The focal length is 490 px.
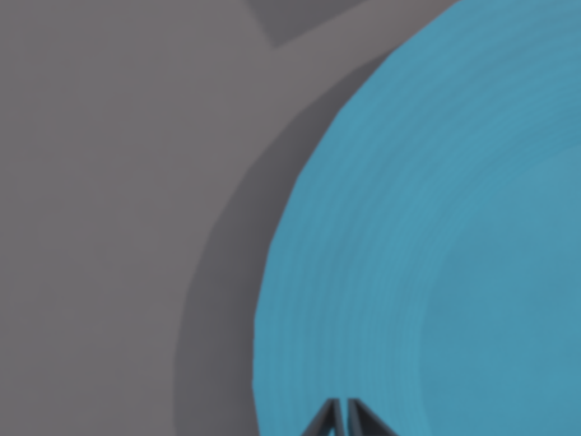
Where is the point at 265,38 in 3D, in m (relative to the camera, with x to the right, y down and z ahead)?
(-0.008, -0.059, 0.165)

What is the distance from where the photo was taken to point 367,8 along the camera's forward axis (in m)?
0.164

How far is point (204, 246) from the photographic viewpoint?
0.170 metres

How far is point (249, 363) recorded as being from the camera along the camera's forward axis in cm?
17.2

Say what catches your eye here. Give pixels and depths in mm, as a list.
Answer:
- plate (524,254): 162 mm

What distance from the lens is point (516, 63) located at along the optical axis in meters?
0.151

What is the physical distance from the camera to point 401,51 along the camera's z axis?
0.149 metres

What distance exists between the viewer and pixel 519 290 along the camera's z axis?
0.163 meters

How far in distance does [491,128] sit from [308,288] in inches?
3.04

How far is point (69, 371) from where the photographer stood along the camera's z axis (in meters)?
0.174

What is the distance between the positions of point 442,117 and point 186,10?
0.090 m

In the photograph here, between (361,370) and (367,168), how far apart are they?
0.067 m

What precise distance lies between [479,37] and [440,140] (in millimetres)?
32

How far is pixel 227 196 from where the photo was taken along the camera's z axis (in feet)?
0.554

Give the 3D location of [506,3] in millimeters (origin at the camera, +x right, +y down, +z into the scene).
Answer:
(65, -64, 148)
